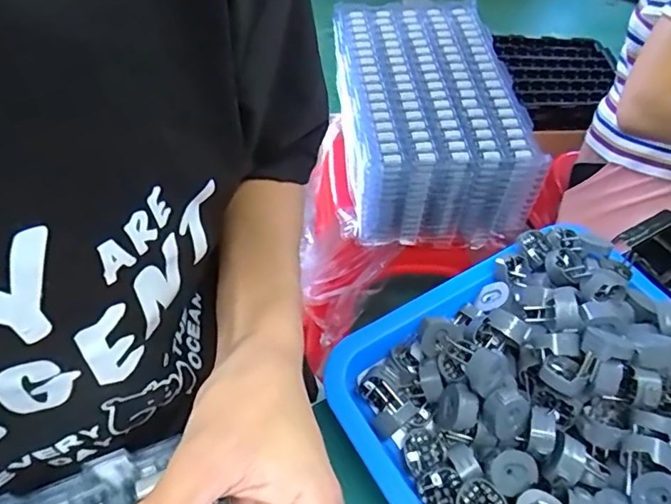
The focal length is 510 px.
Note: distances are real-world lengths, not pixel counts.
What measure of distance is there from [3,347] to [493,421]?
0.255 meters

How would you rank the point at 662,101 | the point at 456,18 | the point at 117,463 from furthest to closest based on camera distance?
the point at 456,18 > the point at 662,101 > the point at 117,463

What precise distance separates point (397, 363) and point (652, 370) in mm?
155

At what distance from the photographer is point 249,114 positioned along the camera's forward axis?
0.281 m

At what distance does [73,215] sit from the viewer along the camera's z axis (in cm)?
19.5

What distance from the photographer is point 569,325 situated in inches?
12.44

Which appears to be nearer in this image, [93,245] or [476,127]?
[93,245]

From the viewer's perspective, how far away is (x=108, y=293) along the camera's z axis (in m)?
0.224

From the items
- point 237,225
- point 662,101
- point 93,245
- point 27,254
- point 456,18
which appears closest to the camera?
point 27,254

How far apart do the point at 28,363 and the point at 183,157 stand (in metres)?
0.108

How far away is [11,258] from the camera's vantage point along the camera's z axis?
0.608ft

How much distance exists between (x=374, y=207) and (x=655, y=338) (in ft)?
1.367

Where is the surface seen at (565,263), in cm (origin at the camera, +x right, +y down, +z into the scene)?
(17.6, 0.9, 38.1)

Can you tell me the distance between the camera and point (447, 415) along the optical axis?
321mm

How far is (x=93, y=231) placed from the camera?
207 mm

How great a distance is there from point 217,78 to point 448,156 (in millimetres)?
437

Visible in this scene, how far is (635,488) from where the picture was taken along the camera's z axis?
0.270 metres

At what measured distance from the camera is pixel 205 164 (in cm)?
26.3

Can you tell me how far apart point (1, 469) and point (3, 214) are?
0.156 metres

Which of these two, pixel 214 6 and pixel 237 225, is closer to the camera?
pixel 214 6

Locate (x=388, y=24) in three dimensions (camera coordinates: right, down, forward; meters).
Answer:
(0.085, -0.364, 0.798)

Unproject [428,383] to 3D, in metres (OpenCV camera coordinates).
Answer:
(0.063, 0.087, 0.341)

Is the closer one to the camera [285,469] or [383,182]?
[285,469]
